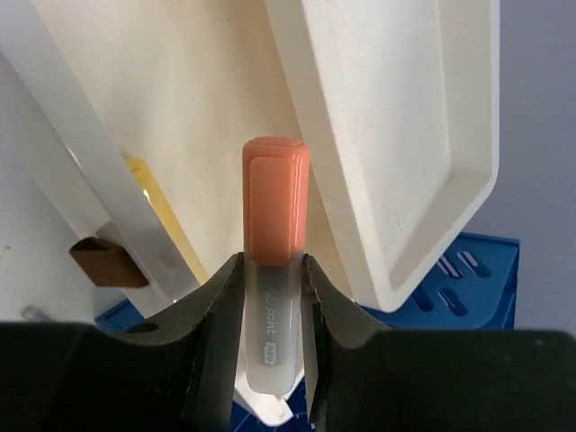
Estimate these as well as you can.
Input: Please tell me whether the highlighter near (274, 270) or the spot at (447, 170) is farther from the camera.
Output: spot at (447, 170)
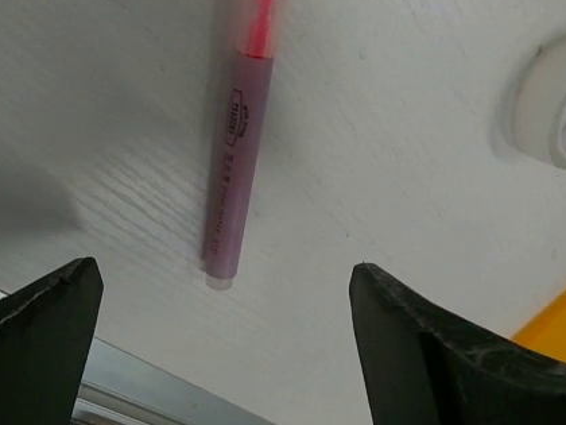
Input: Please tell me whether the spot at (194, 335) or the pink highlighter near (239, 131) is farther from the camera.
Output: spot at (194, 335)
